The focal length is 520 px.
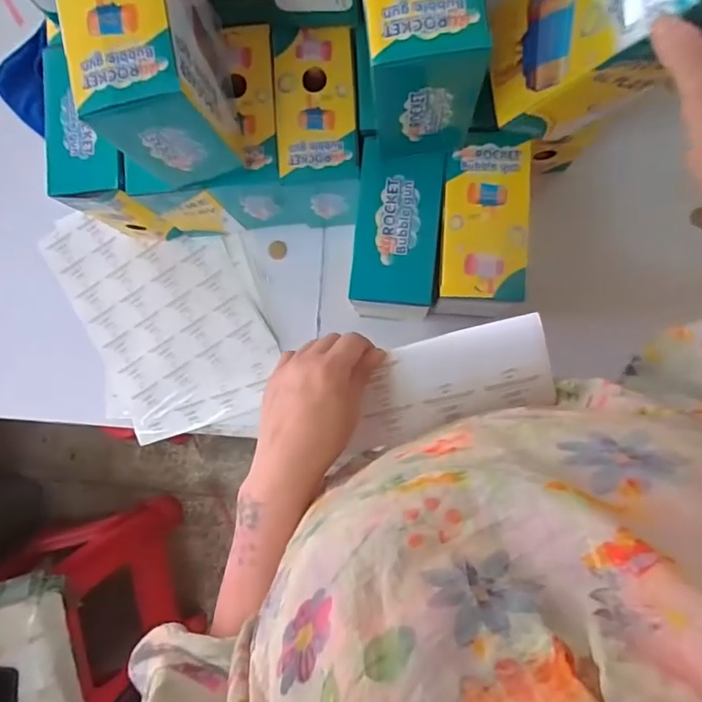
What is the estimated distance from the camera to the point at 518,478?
0.767ft

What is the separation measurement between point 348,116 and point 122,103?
22.5cm

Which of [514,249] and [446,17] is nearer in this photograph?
[446,17]

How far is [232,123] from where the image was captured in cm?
48.7

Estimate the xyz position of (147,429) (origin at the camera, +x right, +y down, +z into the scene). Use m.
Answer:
(-0.269, 0.104, 0.684)

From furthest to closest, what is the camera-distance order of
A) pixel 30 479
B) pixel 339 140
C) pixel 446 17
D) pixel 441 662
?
1. pixel 30 479
2. pixel 339 140
3. pixel 446 17
4. pixel 441 662

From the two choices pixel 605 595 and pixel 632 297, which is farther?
pixel 632 297

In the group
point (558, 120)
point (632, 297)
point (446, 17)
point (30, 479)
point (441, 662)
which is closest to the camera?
point (441, 662)

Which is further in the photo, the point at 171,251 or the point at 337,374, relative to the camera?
the point at 171,251

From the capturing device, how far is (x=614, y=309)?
0.63 metres

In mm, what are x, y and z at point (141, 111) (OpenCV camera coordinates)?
(-153, -175, 378)

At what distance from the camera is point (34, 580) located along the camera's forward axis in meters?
0.95

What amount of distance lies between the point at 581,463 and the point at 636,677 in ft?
0.31

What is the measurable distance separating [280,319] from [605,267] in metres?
0.41

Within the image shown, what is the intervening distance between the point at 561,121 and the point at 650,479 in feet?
1.12

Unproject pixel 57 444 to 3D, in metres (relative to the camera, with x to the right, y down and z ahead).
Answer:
(-0.849, 0.271, 1.501)

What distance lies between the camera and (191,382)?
68.8 centimetres

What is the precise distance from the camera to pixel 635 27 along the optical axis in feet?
1.13

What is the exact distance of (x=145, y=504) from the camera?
53.40 inches

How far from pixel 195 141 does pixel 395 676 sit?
0.42 m

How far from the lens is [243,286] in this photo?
0.68m

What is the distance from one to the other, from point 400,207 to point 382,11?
18.3 cm

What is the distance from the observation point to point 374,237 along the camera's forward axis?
50.4 cm
